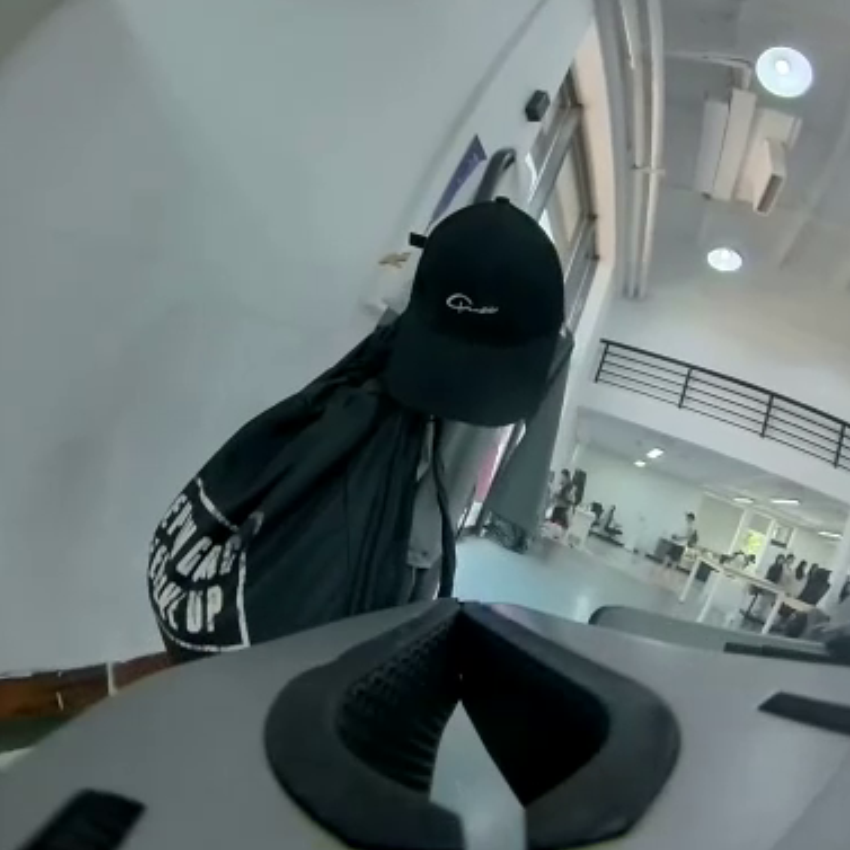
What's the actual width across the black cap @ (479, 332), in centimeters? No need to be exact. Probably around 15 cm.
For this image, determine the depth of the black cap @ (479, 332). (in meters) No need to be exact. Roughly 0.31 m from the viewpoint.
